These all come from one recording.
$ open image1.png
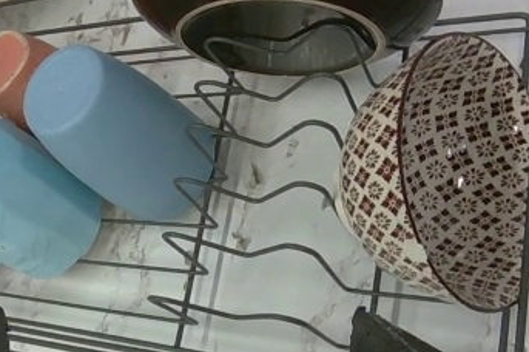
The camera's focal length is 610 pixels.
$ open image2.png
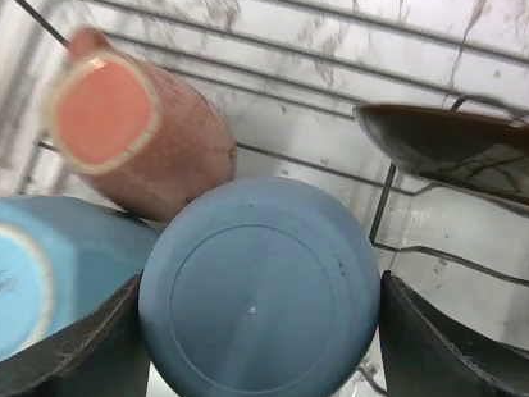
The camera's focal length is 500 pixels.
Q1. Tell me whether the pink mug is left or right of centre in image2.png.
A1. Left.

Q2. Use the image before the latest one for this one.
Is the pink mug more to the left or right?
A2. Left.

